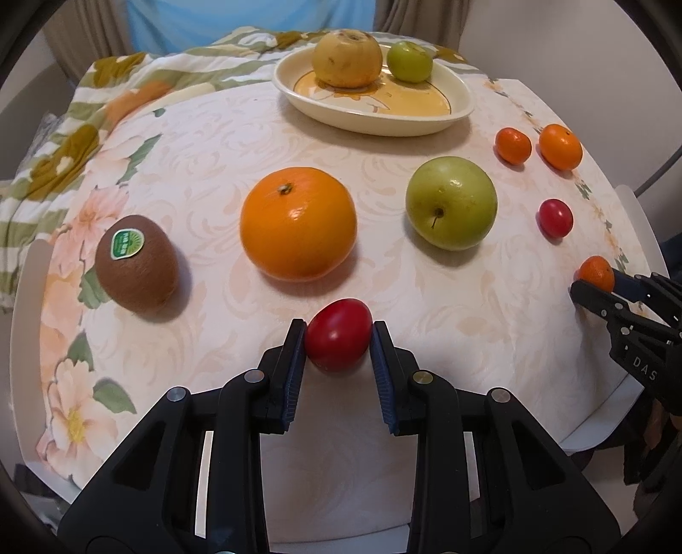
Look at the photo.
Prompt: Could you estimate how far the point at (411,207) is from the camera? Measure in inches.
Response: 5.4 inches.

Prompt: How far is the point at (304,50) from the point at (418,62)? Measure in inches.
Response: 5.0 inches.

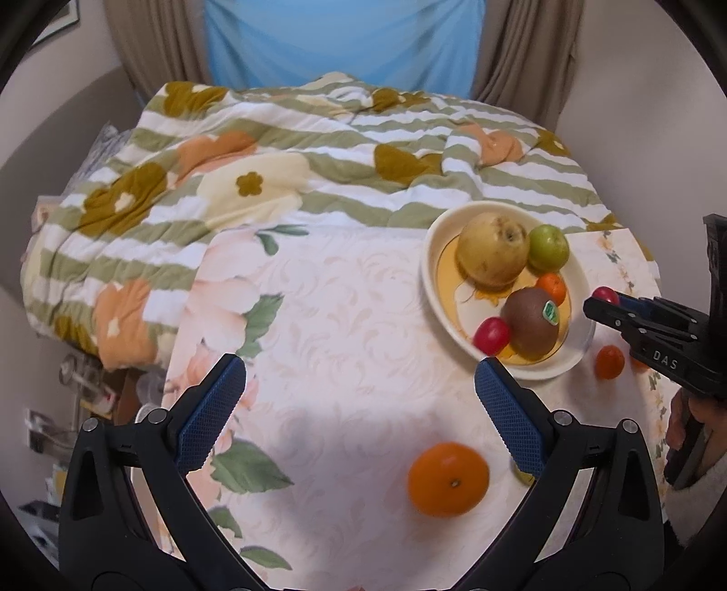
Prompt: Could you estimate how far the point at (270,486) is from the camera? Measure in inches.
Response: 6.5 inches.

Prompt: How far is the point at (324,369) from the point at (136,173)? Measure in inches.
Response: 32.4 inches.

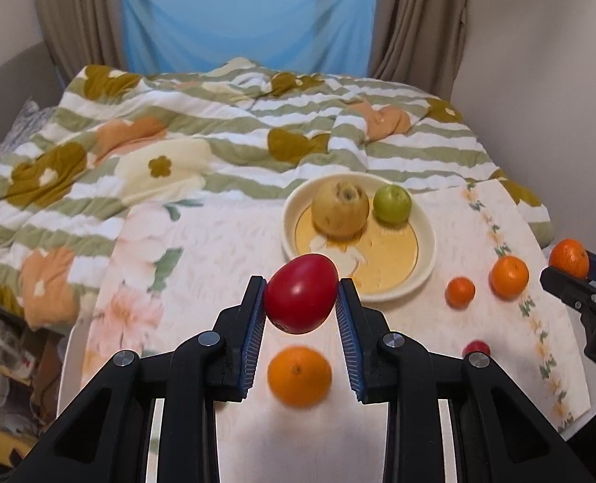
Prompt: Could you estimate how far the point at (317,280) is from the camera? Measure in inches.
Response: 4.2 inches.

Prompt: How far is the point at (81,79) from the point at (214,311)? Measure in inches.
Response: 42.0 inches.

